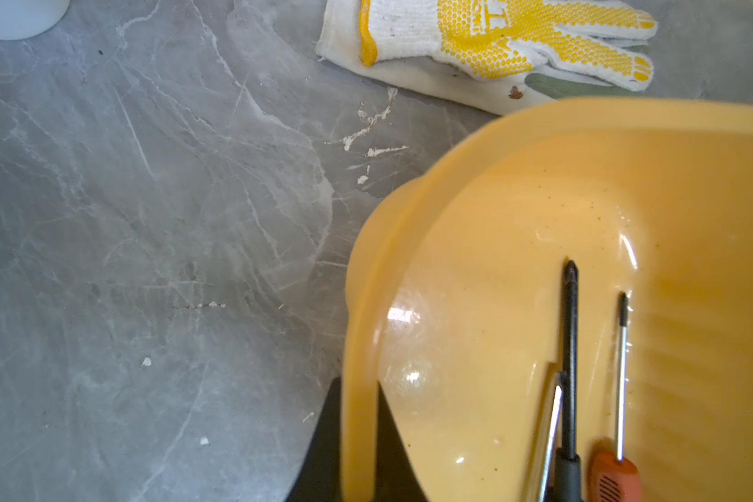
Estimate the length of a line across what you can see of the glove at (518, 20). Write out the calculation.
Real size ≈ 22.8 cm
Opposite edges: (361, 9), (655, 31)
Size in pixels = √((655 − 361)² + (31 − 9)²) = 295 px
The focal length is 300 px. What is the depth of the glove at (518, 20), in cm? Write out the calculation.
Distance from the camera = focal length × real size / size in pixels = 300 × 22.8 / 295 = 23.2 cm
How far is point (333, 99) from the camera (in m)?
0.207
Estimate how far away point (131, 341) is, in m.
0.159
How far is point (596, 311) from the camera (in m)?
0.146
